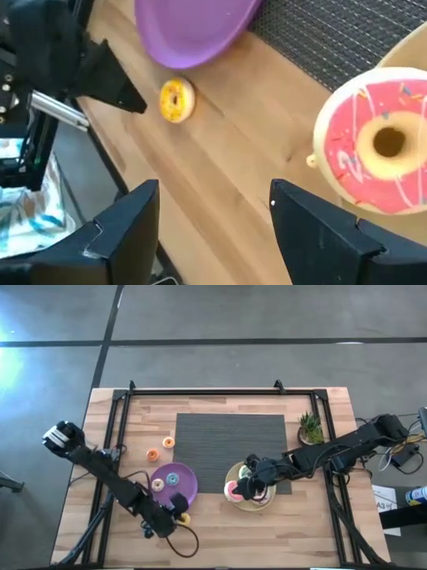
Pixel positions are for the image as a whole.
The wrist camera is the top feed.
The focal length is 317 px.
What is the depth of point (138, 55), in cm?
41.9
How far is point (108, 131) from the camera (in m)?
0.484
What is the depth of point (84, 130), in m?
0.538
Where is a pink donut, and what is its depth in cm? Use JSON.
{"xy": [396, 144], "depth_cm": 17.5}
